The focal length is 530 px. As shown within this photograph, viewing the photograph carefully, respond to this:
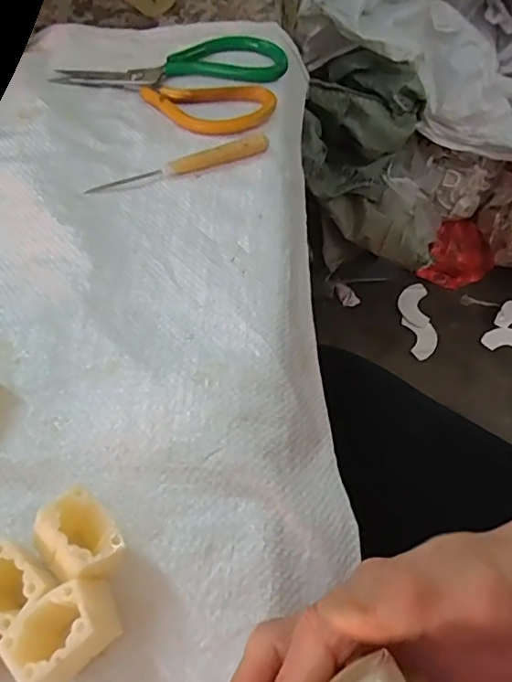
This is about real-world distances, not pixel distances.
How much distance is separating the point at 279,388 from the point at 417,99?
75.6 centimetres

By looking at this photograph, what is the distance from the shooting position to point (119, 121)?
0.423 m

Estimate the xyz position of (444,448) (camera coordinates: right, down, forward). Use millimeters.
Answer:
(173, 98, 489)

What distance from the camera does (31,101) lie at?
424mm

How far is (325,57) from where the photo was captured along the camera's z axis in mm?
874

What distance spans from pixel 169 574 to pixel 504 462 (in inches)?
12.94

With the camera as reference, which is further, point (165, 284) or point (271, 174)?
point (271, 174)

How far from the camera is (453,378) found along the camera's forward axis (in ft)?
3.518

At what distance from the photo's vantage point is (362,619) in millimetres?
158

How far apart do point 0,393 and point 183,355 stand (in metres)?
0.108

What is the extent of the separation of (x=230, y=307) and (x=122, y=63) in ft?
0.905

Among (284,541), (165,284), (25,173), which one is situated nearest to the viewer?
(284,541)

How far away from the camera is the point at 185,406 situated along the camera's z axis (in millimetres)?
284

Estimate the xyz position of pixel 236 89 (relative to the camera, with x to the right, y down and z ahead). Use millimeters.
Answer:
(-16, -200, 424)

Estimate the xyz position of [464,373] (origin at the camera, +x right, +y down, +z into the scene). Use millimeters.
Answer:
(423, 66, 1080)

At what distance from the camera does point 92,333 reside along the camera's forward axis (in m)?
0.314

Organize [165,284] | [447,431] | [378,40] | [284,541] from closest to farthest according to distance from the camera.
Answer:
[284,541]
[165,284]
[447,431]
[378,40]

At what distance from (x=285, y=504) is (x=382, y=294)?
3.206ft

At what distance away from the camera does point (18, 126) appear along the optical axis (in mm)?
408

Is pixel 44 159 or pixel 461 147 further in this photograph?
pixel 461 147

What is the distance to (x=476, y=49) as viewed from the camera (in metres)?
0.941

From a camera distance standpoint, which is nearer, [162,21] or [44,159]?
[44,159]

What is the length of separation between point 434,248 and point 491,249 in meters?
0.118
